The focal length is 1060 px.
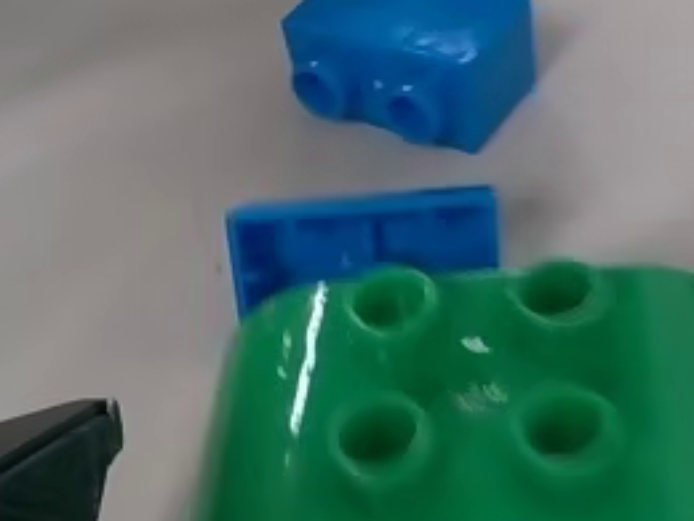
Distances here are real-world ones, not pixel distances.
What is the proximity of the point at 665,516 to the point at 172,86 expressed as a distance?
11.6 cm

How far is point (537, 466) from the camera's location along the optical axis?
0.084 meters

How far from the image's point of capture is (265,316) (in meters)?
0.108

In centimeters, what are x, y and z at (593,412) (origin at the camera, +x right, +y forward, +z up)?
(2.1, 8.7, -1.3)

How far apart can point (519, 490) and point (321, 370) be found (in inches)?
0.88

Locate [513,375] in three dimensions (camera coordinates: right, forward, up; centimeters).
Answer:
(1.5, 9.4, -1.0)

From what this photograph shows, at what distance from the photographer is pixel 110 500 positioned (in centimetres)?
11.5

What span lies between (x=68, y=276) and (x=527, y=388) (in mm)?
75

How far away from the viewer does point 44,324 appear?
0.138 m

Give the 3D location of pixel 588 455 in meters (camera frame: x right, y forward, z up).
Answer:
(0.020, 0.085, -0.016)

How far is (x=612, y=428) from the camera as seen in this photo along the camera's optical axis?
0.085 metres

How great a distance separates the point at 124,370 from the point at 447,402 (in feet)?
0.168

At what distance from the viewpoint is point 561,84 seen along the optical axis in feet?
0.516

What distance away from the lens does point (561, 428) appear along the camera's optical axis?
89mm

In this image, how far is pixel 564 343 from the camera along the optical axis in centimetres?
9.5

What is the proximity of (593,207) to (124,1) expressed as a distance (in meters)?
0.099

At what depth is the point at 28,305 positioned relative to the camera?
141 millimetres

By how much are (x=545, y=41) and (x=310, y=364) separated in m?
0.087
